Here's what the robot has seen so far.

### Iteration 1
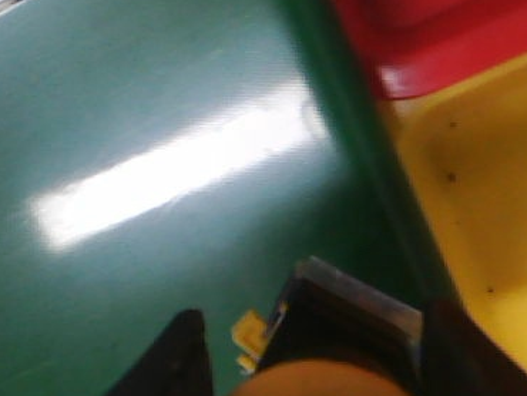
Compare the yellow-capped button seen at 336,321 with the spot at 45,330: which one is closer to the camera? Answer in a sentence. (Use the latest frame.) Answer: The yellow-capped button seen at 336,321 and the spot at 45,330 differ in depth, and the closer of them is the yellow-capped button seen at 336,321.
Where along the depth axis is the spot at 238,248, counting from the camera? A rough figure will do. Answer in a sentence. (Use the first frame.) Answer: The distance between the lens and the spot at 238,248 is 20 cm.

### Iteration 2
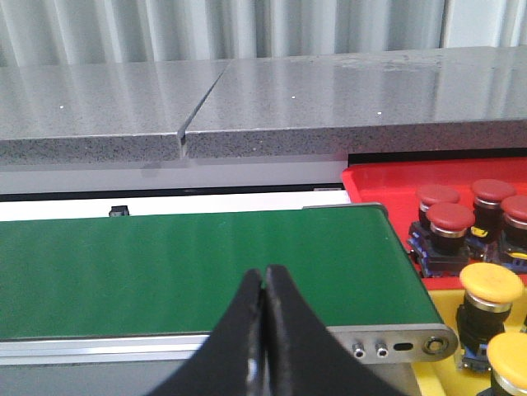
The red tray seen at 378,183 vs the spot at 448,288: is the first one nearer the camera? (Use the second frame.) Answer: no
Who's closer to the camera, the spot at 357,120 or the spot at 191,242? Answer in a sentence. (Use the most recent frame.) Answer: Weighing the spot at 357,120 against the spot at 191,242 for camera distance, the nearer is the spot at 191,242.
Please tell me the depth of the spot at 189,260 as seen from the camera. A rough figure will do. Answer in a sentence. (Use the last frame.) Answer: The depth of the spot at 189,260 is 32 cm.
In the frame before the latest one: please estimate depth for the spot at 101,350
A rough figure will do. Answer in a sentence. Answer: The camera is separated from the spot at 101,350 by 21 cm.
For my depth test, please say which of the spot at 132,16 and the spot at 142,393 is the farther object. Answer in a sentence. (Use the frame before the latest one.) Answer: When the spot at 132,16 and the spot at 142,393 are compared by camera distance, the farther is the spot at 132,16.
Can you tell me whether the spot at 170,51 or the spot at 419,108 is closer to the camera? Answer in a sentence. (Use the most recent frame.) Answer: Between the spot at 170,51 and the spot at 419,108, the one closer to the camera is the spot at 419,108.
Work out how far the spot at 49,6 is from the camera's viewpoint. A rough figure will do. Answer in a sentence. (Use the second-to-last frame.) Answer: The spot at 49,6 has a depth from the camera of 20 cm.
